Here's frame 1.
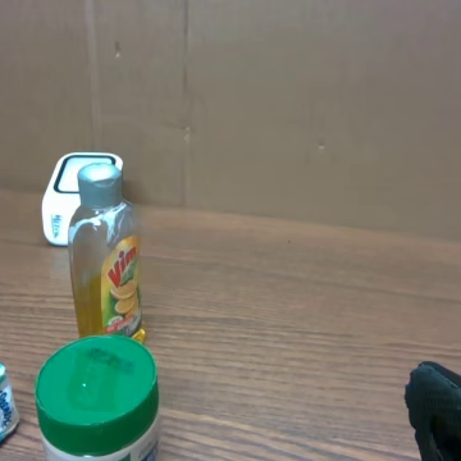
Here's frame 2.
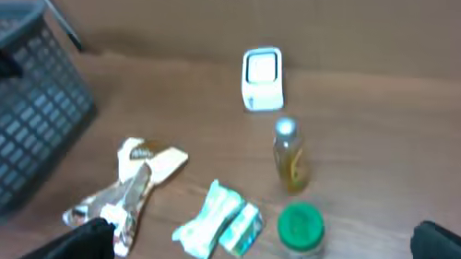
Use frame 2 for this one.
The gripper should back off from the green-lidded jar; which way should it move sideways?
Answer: left
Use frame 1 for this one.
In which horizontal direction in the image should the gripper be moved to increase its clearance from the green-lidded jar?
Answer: right
